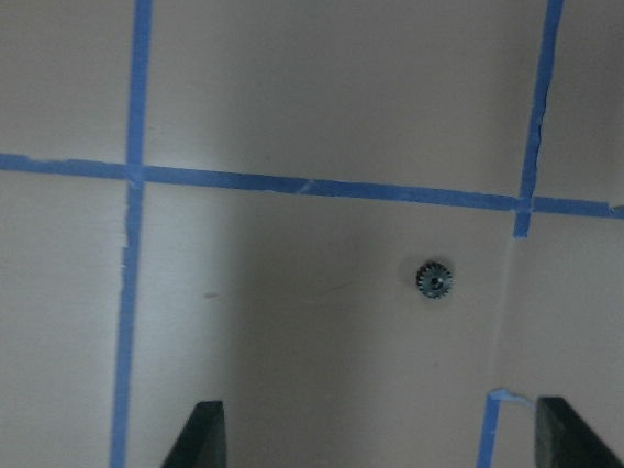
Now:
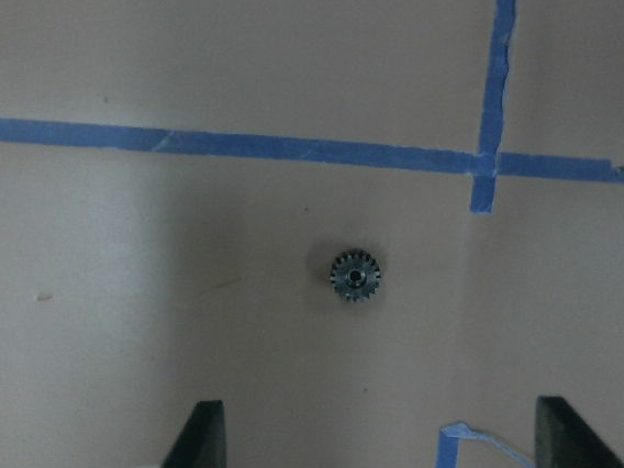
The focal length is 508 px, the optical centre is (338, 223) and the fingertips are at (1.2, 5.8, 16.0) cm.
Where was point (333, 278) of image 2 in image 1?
[420, 282]
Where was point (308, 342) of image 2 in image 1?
[397, 328]
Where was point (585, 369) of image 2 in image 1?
[591, 350]
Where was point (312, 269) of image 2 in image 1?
[403, 276]
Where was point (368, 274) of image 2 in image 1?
[444, 280]
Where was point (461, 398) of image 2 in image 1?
[503, 370]
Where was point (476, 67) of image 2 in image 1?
[518, 139]
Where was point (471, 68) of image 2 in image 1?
[516, 140]
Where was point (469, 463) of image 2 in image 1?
[508, 419]
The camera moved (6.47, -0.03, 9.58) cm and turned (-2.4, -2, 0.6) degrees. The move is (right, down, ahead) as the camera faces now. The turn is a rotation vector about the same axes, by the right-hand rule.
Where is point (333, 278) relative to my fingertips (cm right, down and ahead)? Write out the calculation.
Match in image 1: (420, 282)
Lens distortion: small
Corrected for the turn = (420, 282) rotated by (2.4, 2, -0.6) degrees = (438, 260)
Disparity in x = 438 - 333 = 105 px
Pixels from centre = 438 - 338 = 100 px
Depth = (focal length × move right - pixels from centre × move ahead) / disparity = (508 × 6.47 - 100 × 9.58) / 105 = (3286.76 - 958) / 105 = 2328.76 / 105 = 22.2 cm
Right of the camera = (x - centre x) × depth / focal length = (333 - 338) × 22.2 / 508 = -0.2 cm
Down from the camera = (y - centre y) × depth / focal length = (278 - 223) × 22.2 / 508 = 2.4 cm
From the fingertips = (right, down, depth) - fingertips = (-0.2, 2.4, 22.2) - (1.2, 5.8, 16.0) = (-1.4, -3.4, 6.2) cm
Between the fingers? no
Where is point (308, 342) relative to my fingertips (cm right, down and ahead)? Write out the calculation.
Match in image 1: (397, 328)
Lens distortion: small
Corrected for the turn = (397, 328) rotated by (2.4, 2, -0.6) degrees = (416, 306)
Disparity in x = 416 - 308 = 108 px
Pixels from centre = 416 - 338 = 78 px
Depth = (focal length × move right - pixels from centre × move ahead) / disparity = (508 × 6.47 - 78 × 9.58) / 108 = (3286.76 - 747.24) / 108 = 2539.52 / 108 = 23.5 cm
Right of the camera = (x - centre x) × depth / focal length = (308 - 338) × 23.5 / 508 = -1.4 cm
Down from the camera = (y - centre y) × depth / focal length = (342 - 223) × 23.5 / 508 = 5.5 cm
From the fingertips = (right, down, depth) - fingertips = (-1.4, 5.5, 23.5) - (1.2, 5.8, 16.0) = (-2.6, -0.3, 7.5) cm
Between the fingers? no
